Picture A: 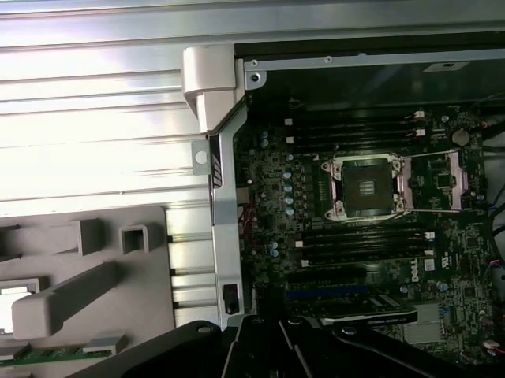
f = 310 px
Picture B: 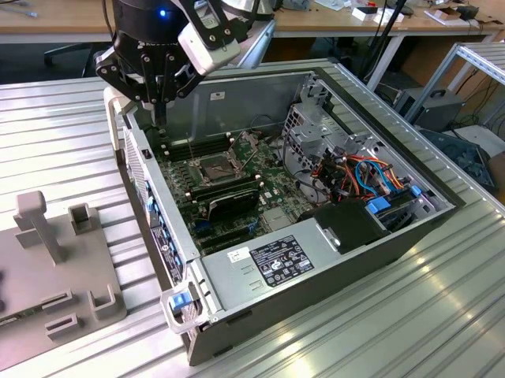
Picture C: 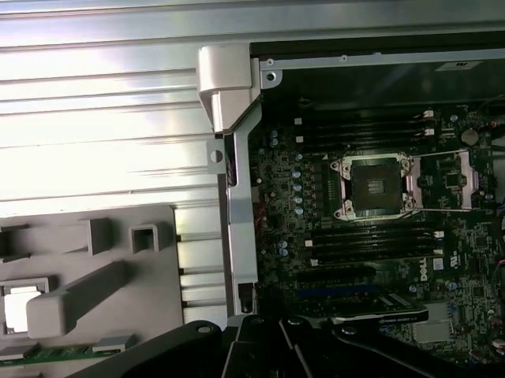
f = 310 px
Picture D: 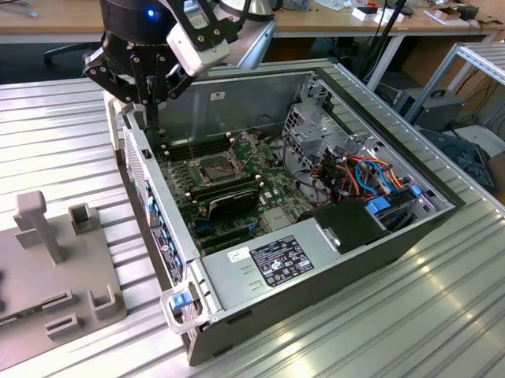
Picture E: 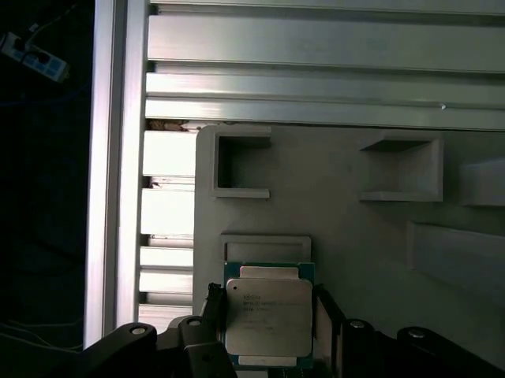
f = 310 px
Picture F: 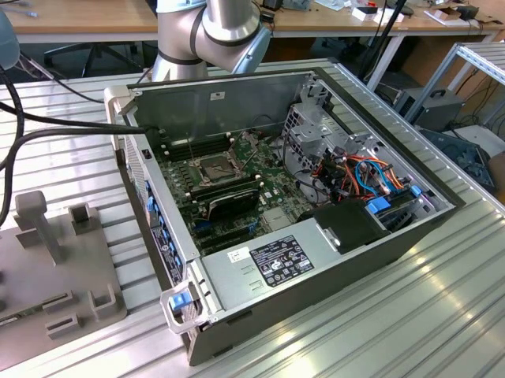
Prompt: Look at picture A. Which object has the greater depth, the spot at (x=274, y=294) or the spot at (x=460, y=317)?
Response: The spot at (x=460, y=317).

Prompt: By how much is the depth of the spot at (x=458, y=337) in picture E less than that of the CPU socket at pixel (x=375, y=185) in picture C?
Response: 15.1 centimeters.

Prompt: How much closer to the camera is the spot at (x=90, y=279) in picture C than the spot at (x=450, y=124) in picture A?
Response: 7.7 centimeters.

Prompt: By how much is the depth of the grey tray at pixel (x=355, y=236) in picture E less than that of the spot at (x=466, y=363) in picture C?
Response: 15.8 centimeters.

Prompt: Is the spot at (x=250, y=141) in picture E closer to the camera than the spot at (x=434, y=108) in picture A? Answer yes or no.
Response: Yes.

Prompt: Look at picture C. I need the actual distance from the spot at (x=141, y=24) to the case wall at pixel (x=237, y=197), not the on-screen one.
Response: 28.4 centimeters.

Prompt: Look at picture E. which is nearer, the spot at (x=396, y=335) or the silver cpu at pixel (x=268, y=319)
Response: The silver cpu at pixel (x=268, y=319).

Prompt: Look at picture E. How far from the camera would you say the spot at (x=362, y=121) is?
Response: 21.2 centimeters.

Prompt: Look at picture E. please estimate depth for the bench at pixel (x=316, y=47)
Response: 21.2 centimeters.

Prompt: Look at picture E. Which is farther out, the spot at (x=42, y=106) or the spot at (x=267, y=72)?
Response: The spot at (x=42, y=106).

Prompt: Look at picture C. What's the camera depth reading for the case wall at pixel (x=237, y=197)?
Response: 21.9 centimeters.

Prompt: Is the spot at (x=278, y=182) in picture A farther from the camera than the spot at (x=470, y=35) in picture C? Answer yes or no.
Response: Yes.

